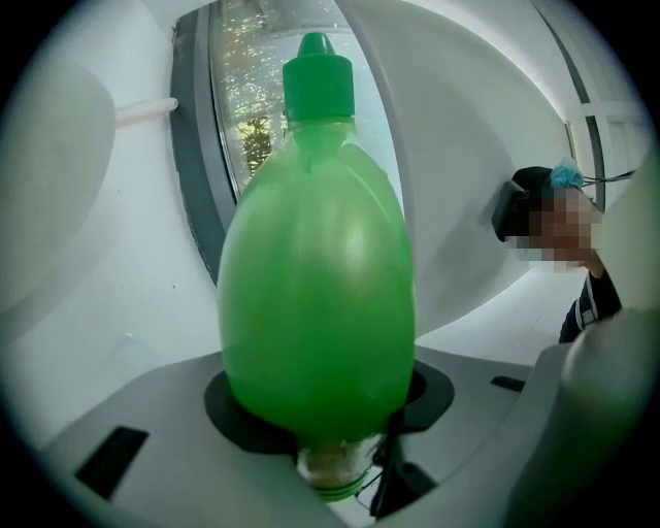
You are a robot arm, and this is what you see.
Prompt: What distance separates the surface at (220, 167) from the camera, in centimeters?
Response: 18.9 centimeters

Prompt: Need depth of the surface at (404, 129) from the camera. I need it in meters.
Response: 0.201 meters

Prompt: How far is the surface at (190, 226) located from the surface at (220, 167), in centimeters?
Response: 10.3 centimeters

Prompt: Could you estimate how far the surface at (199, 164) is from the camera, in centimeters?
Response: 15.6 centimeters

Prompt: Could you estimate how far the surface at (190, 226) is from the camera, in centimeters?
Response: 16.7 centimeters

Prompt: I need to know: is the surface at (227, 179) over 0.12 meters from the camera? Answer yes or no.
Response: yes

